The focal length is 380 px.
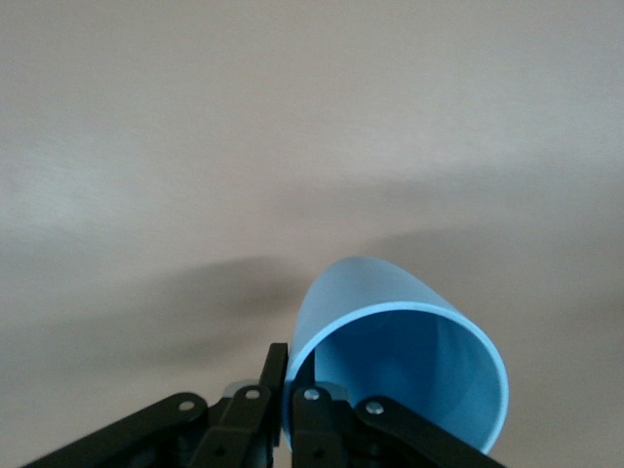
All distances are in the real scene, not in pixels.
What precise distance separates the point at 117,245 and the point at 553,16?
415 mm

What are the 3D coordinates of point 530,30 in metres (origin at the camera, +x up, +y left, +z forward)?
(0.182, -0.189, 0.328)

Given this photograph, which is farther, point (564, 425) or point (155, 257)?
point (564, 425)

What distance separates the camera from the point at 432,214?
333 millimetres

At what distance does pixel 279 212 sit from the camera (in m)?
0.309

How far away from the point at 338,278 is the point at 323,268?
0.452 ft

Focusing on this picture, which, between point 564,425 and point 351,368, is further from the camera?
point 564,425

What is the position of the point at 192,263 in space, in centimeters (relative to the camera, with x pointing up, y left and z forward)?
(-2.0, 9.8, 30.2)

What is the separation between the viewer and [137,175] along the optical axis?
287mm

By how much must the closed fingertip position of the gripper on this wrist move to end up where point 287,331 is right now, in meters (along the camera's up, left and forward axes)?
(-0.017, 0.013, 0.158)

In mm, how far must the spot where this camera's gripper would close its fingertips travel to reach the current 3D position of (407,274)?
84

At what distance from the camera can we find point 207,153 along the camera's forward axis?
29.4cm

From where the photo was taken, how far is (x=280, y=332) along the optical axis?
321mm

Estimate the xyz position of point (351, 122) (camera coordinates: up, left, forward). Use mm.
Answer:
(95, -30, 311)

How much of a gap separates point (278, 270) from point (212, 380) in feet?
0.356

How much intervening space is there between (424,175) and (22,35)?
31.8 cm

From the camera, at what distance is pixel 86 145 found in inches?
10.94

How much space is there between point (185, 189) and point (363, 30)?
0.191 m

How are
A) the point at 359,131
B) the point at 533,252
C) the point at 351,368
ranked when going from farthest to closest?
the point at 533,252, the point at 359,131, the point at 351,368

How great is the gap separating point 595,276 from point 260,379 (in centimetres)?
38.1

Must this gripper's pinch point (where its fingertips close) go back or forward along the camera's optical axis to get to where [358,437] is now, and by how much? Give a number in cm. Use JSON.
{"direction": "back", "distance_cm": 5.6}

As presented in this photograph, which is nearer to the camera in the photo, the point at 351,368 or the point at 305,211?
the point at 351,368

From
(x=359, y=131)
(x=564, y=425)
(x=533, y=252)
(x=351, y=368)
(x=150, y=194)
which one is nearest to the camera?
(x=351, y=368)

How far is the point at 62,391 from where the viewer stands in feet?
0.969

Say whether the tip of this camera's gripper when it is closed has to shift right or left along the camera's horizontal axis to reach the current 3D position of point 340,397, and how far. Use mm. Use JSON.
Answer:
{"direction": "right", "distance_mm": 19}

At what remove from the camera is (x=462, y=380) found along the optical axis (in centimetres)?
15.8

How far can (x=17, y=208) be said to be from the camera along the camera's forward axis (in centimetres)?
27.5
